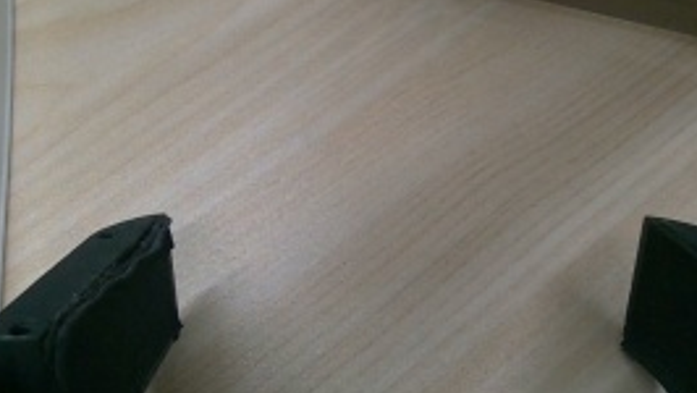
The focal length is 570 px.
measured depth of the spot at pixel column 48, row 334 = 6.1 centimeters
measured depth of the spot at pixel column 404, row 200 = 11.6 centimeters
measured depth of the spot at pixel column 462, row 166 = 12.0 centimeters
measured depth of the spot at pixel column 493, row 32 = 13.9 centimeters
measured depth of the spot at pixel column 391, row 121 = 12.5 centimeters
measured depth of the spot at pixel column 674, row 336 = 8.0 centimeters
